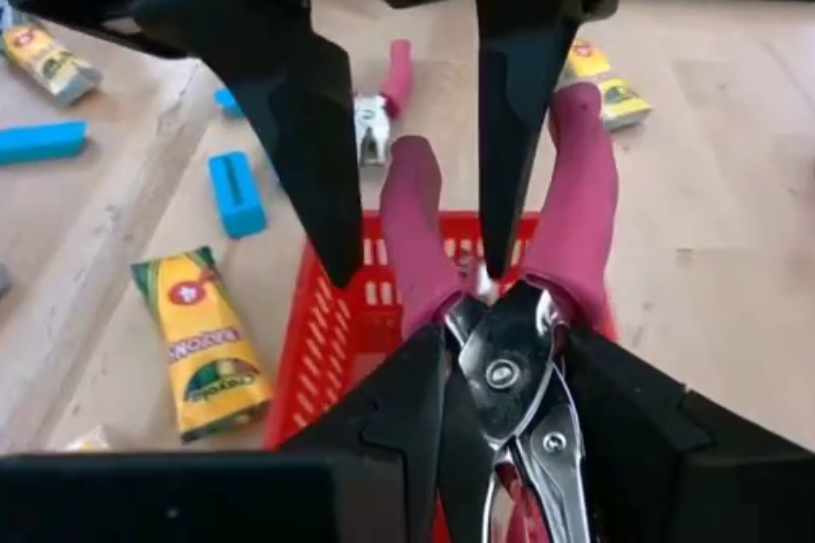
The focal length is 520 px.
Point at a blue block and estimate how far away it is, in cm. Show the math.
Position in the image: (238, 197)
Edges: (215, 200), (255, 188)
Size in the image = √((255 − 215)² + (200 − 188)²) = 42 px
True size ≈ 2.2 cm
Depth = focal length × true size ÷ size in the image = 520 × 2.2 ÷ 42 = 27.2 cm
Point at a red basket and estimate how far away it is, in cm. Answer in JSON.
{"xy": [345, 322], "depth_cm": 22.7}
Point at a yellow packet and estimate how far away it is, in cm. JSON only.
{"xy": [219, 387], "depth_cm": 20.3}
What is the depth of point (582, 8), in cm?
12.5
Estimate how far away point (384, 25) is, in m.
0.427
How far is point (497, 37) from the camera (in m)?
0.104
